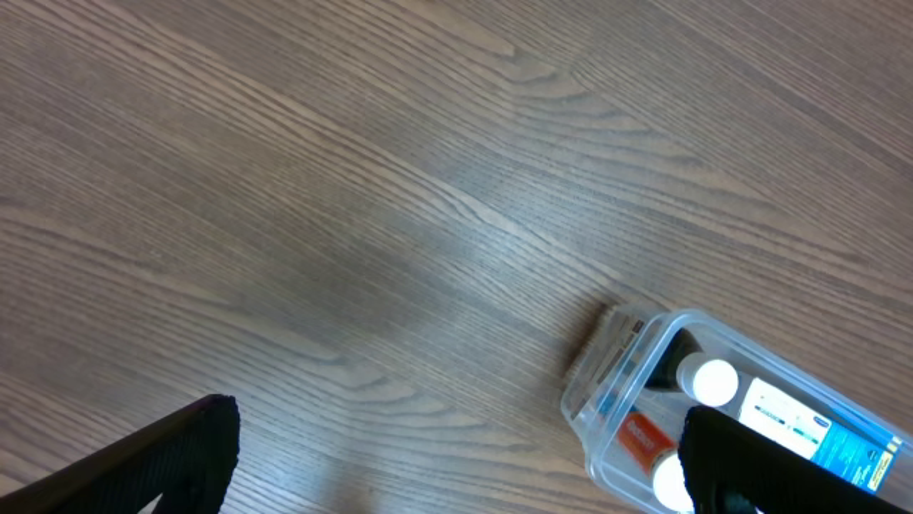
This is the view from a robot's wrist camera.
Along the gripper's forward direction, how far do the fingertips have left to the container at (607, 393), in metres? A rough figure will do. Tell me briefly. Roughly 0.18 m.
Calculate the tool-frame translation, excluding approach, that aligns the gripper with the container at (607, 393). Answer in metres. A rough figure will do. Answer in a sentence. You'd move 0.10 m to the right and 0.15 m down.
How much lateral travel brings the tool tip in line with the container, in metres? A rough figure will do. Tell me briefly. Roughly 0.10 m to the right for the container.
